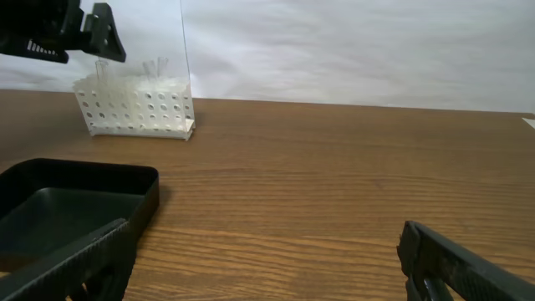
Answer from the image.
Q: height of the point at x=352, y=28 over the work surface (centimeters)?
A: 16.1 centimeters.
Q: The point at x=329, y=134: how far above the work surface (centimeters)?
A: 0.0 centimeters.
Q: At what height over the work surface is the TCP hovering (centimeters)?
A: 16.6 centimeters.
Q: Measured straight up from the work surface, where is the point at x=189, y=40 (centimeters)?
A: 12.4 centimeters.
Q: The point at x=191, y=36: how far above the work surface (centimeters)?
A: 13.3 centimeters.
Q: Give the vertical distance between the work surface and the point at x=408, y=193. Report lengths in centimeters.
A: 0.0 centimeters.
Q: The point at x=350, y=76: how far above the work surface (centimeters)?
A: 6.5 centimeters.
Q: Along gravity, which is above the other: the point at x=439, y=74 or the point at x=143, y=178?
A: The point at x=439, y=74.
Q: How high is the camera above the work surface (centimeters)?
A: 24.7 centimeters.
